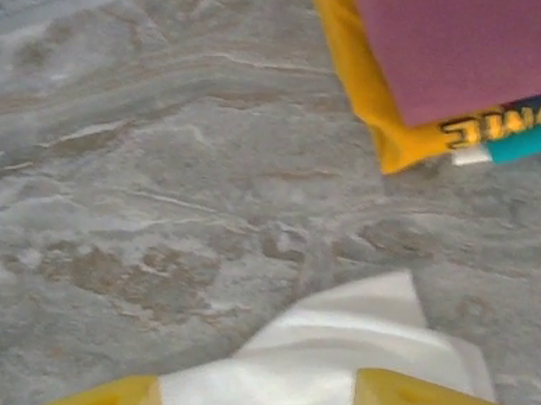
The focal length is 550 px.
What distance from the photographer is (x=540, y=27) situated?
25.4cm

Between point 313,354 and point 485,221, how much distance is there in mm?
114

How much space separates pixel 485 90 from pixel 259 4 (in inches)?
7.00

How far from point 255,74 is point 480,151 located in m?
0.147

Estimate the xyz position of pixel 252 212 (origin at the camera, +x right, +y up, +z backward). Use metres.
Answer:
(-0.011, -0.006, -0.323)

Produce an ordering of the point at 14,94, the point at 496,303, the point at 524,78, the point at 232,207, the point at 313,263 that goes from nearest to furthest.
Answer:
1. the point at 524,78
2. the point at 496,303
3. the point at 313,263
4. the point at 232,207
5. the point at 14,94

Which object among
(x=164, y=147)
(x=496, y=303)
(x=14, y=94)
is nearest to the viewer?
(x=496, y=303)

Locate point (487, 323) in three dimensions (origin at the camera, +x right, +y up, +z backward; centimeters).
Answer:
(10.7, -6.0, -27.4)

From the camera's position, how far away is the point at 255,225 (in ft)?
1.049

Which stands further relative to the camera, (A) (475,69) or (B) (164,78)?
(B) (164,78)

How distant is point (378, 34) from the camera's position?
276 millimetres

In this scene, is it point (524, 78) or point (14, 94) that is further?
point (14, 94)

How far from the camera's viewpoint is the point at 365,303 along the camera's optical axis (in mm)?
290

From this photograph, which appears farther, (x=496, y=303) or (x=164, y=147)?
(x=164, y=147)

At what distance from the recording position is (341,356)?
0.283m

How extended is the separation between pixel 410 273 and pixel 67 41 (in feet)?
0.981

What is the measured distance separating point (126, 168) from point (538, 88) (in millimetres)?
242

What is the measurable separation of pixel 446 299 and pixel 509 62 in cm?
12.0

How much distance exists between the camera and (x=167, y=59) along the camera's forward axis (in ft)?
1.233

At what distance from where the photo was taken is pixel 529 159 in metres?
0.295

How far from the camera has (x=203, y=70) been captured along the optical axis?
1.199ft

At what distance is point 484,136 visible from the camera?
27.6cm

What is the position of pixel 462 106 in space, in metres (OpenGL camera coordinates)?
(0.092, 0.046, -0.264)
